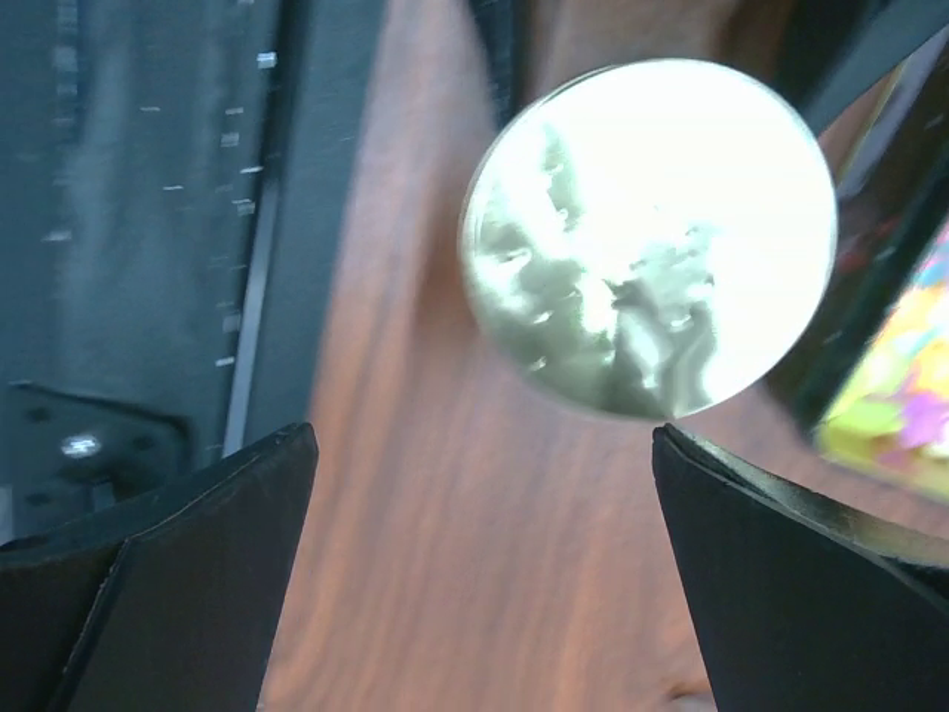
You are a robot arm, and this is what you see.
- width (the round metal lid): 3 in
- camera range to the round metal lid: 5 in
